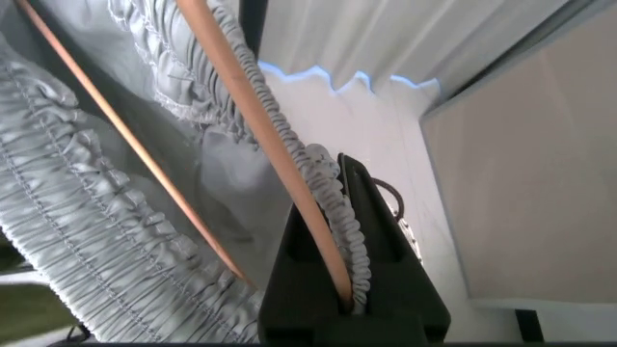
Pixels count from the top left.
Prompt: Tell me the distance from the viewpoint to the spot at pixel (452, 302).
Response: About 4.1 feet

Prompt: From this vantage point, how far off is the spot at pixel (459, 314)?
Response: About 4.1 feet

